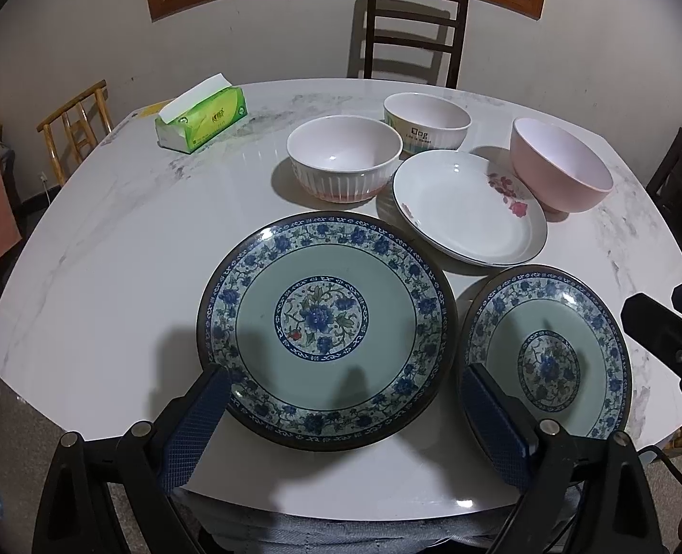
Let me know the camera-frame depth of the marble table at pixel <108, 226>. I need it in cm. It's roughly 30.2 cm from the lens.
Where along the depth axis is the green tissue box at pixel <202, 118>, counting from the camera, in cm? Close to 35.6 cm.
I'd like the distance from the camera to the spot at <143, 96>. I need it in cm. 91.1 cm, roughly.
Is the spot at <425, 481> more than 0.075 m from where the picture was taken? Yes.
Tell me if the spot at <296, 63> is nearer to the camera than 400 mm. No.
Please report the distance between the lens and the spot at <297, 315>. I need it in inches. Close to 8.8 in.
